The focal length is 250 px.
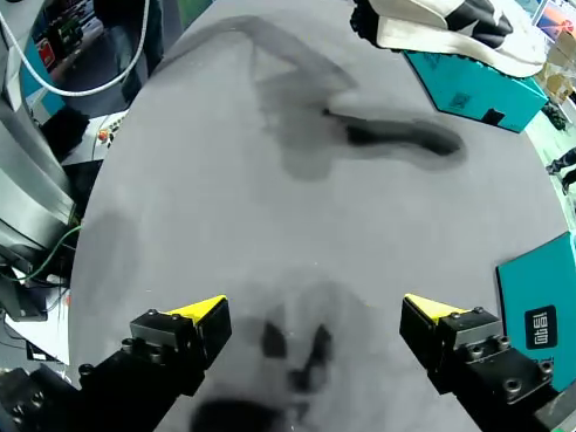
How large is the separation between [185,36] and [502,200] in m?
0.861

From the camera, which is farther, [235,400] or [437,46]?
[235,400]

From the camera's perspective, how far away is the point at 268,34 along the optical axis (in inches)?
20.27

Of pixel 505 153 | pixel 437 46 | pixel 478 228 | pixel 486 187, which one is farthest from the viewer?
pixel 505 153

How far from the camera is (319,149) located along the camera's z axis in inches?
13.68

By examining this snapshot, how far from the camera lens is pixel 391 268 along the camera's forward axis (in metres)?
0.274

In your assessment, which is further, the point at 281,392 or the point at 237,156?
the point at 237,156

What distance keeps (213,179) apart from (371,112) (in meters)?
0.283

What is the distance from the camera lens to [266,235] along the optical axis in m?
0.291

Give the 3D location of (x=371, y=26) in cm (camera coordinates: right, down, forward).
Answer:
(7.3, -17.9, 17.4)

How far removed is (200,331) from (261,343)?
17.7 centimetres

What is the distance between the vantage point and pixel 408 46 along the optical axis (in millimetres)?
175

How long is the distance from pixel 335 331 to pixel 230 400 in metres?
0.143

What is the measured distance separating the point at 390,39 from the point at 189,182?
0.296m

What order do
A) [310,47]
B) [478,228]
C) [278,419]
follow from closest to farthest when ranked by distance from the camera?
[278,419] → [478,228] → [310,47]

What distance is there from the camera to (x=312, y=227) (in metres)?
0.296

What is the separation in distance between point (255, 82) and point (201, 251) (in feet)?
1.053

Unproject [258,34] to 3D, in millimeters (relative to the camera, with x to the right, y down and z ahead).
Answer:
(-91, -465, 515)

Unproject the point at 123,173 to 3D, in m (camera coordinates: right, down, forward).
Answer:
(-0.262, -0.064, 0.327)

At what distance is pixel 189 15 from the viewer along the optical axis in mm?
2120

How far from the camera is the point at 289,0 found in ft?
2.208

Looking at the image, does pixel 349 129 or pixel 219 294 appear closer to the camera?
pixel 219 294

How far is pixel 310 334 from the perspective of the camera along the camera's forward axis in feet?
0.799
